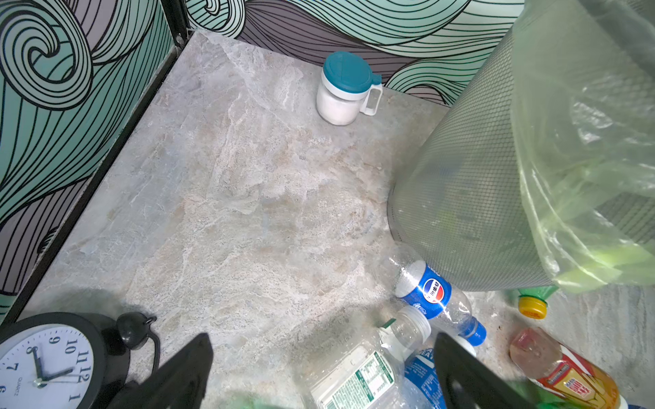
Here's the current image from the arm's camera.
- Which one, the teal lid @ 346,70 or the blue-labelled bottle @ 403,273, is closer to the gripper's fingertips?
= blue-labelled bottle
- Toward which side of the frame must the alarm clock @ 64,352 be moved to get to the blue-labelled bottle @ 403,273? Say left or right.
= right
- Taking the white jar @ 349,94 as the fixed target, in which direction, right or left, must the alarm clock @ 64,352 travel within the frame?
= right
